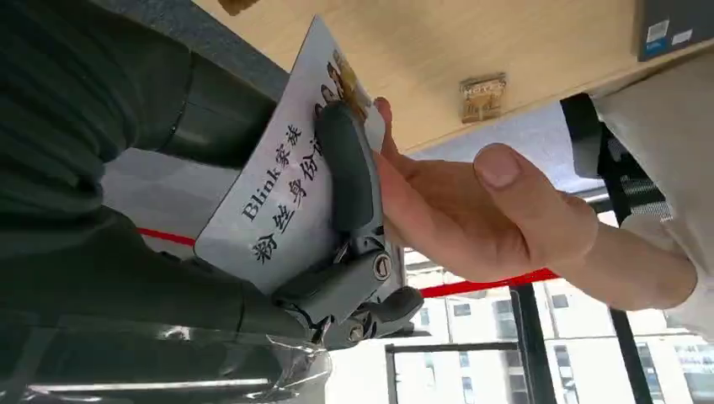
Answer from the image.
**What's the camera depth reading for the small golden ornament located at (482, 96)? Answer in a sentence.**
The small golden ornament located at (482, 96) lies at roughly 46.7cm from the camera.

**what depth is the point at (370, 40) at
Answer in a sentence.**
The scene depth at the point at (370, 40) is 38.1cm.

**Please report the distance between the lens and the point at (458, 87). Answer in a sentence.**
In this image, the depth of the point at (458, 87) is roughly 45.8cm.

